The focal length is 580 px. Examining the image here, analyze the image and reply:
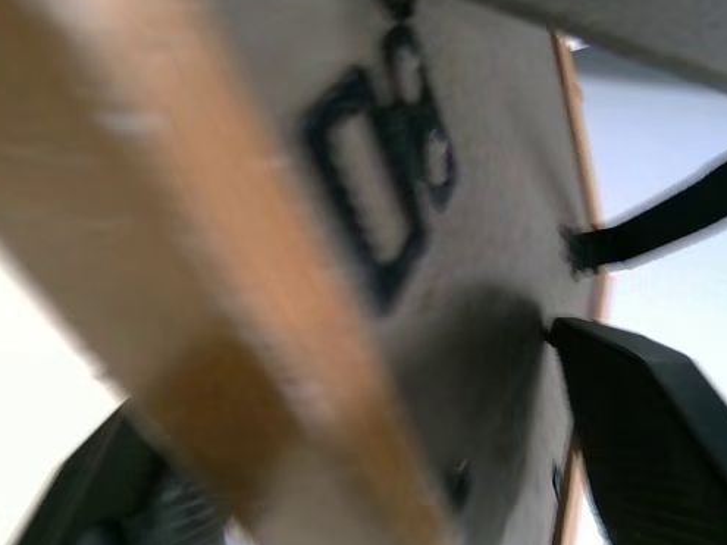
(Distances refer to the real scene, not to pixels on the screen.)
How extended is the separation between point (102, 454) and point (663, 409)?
0.221 ft

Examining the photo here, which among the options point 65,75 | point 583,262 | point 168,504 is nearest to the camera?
point 65,75

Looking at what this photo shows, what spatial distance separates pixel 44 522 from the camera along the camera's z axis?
0.061 m

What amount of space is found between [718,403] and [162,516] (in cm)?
6.7

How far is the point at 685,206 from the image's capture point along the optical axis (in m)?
0.128

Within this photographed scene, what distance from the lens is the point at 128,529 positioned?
0.061 metres

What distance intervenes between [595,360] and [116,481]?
6.8 centimetres

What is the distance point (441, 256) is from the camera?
7.3 centimetres

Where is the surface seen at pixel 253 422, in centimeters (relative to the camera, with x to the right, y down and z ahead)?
(-1.1, 1.5, 5.7)

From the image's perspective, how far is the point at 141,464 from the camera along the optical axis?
66 mm

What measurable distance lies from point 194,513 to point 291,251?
40 millimetres

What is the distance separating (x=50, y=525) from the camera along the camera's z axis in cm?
6.1

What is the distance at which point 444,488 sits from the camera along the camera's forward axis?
6.5cm

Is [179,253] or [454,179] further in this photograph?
[454,179]

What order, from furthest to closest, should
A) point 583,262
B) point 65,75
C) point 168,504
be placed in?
point 583,262 > point 168,504 > point 65,75

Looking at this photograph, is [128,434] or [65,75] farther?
[128,434]

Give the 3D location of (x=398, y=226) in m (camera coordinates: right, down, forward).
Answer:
(0.004, -0.005, 0.066)

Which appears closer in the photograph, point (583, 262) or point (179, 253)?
point (179, 253)

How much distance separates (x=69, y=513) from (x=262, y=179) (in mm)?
43

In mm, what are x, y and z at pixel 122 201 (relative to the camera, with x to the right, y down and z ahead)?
(-19, -6, 47)

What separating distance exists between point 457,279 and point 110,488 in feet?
0.160

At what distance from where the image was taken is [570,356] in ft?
0.317

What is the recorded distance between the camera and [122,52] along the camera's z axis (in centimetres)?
4.2
